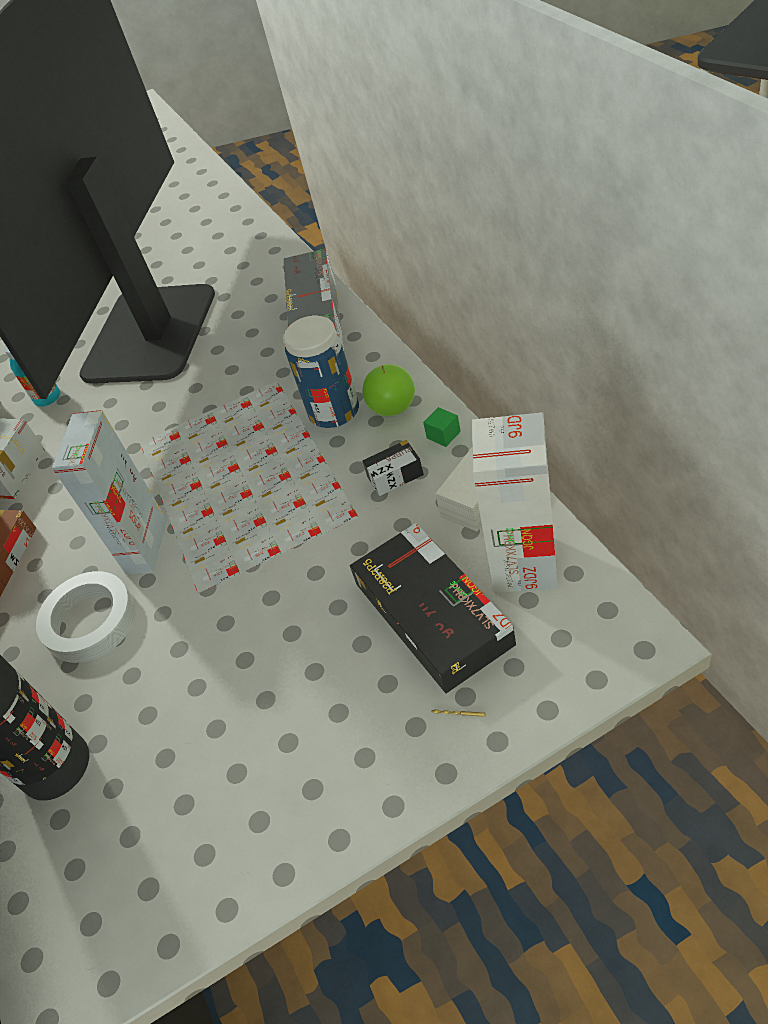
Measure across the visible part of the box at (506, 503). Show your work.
Physical size ≈ 6.8 cm
Endpoints: (479, 506), (550, 500)
Apparent size = √((550 - 479)² + (506 - 500)²) = 71 px
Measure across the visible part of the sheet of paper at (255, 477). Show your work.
Physical size ≈ 20.9 cm
Endpoints: (168, 517), (317, 449)
Apparent size = √((317 - 168)² + (517 - 449)²) = 164 px
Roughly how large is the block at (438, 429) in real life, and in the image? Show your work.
Physical size ≈ 4.4 cm
Endpoints: (430, 439), (453, 413)
Apparent size = √((453 - 430)² + (439 - 413)²) = 35 px
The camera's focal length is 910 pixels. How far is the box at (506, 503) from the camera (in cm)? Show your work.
Distance from the camera = focal length × physical size / apparent size = 910 × 6.8 / 71 = 87.2 cm
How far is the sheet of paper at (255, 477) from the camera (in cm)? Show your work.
Distance from the camera = focal length × physical size / apparent size = 910 × 20.9 / 164 = 116.0 cm
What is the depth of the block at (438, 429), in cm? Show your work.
Distance from the camera = focal length × physical size / apparent size = 910 × 4.4 / 35 = 114.4 cm
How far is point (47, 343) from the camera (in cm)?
114.7
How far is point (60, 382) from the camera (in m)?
1.378
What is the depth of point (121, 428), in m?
1.281
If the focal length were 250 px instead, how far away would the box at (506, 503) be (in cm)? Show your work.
Distance from the camera = focal length × physical size / apparent size = 250 × 6.8 / 71 = 23.9 cm
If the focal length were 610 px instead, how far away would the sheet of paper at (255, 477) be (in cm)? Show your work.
Distance from the camera = focal length × physical size / apparent size = 610 × 20.9 / 164 = 77.7 cm
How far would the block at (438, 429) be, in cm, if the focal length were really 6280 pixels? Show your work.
Distance from the camera = focal length × physical size / apparent size = 6280 × 4.4 / 35 = 789.5 cm
